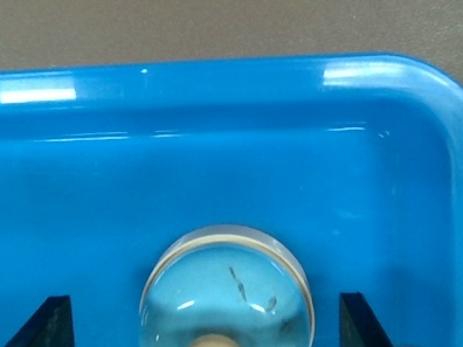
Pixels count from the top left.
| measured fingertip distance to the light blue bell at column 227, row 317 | 2.8cm. |
